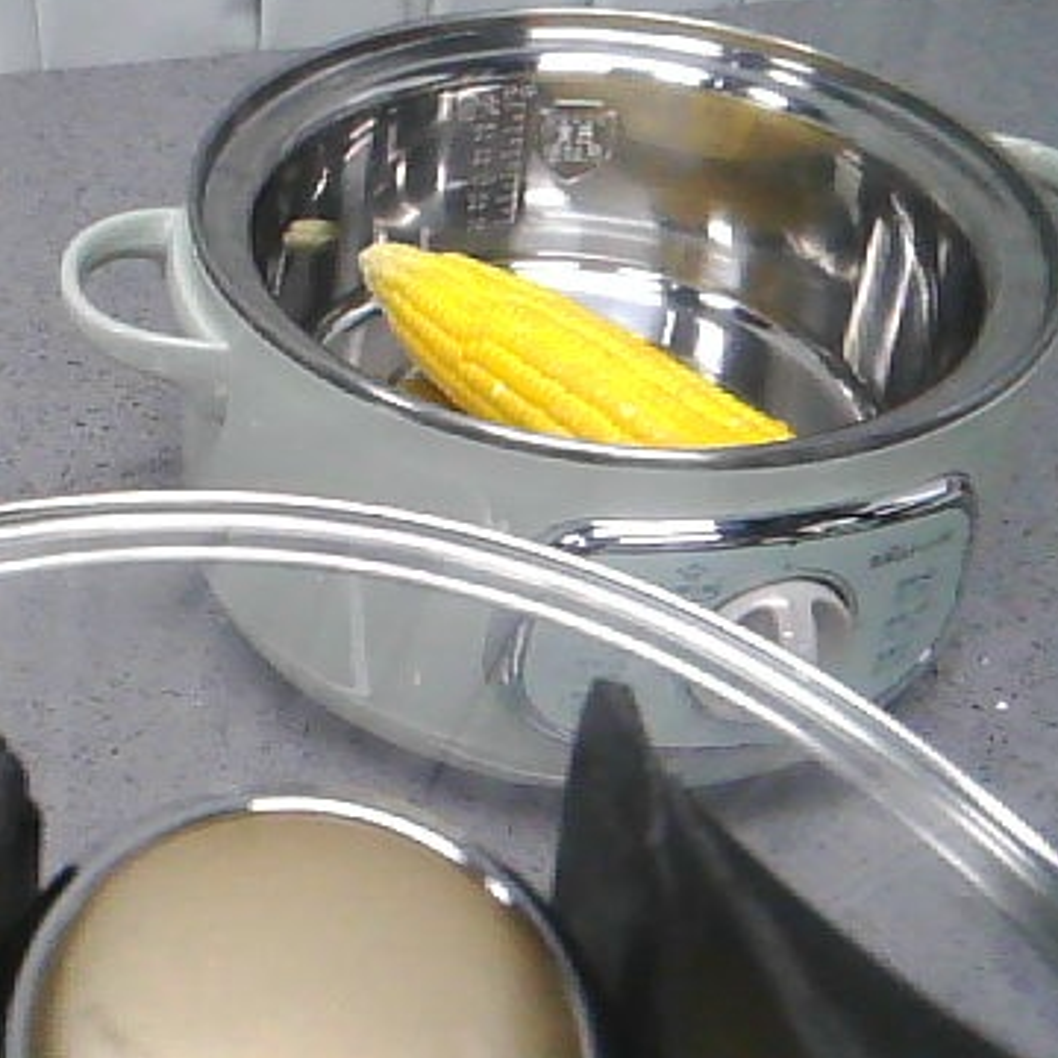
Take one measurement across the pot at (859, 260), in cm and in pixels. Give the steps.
Physical size ~ 21.8 cm
Edges: (195, 171), (1006, 425)
Apparent size = sqrt((1006 - 195)**2 + (425 - 171)**2) = 850 px
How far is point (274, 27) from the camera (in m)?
0.766
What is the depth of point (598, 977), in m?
0.108
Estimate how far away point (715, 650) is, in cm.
18.8
